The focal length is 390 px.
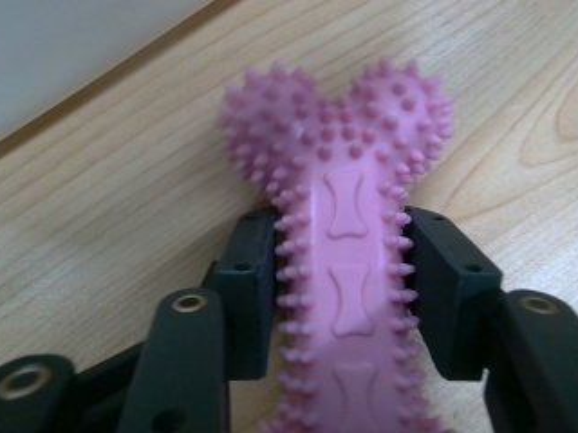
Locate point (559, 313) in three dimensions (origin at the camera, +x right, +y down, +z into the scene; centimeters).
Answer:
(4.6, 1.6, 6.5)

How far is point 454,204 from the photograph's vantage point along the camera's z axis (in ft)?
0.376

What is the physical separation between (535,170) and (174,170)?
110mm

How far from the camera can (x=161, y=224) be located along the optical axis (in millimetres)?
117

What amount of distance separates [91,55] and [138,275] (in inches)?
2.43

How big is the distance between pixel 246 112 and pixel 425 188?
0.200 feet

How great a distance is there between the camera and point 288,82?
0.084 metres

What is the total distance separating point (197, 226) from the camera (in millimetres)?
116

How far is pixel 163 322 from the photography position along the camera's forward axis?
65 mm

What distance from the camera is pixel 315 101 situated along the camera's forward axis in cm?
8.4

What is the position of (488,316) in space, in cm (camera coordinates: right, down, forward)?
(3.7, 1.9, 7.1)

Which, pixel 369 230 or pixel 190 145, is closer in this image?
pixel 369 230

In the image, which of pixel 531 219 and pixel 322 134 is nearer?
pixel 322 134

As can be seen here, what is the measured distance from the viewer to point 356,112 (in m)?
0.083

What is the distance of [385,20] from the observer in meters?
0.128

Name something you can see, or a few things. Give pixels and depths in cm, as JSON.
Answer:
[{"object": "pink spiky bone toy", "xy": [344, 233], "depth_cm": 7.6}]

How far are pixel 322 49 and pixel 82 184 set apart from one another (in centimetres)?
8.6

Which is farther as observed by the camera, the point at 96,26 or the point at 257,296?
the point at 96,26
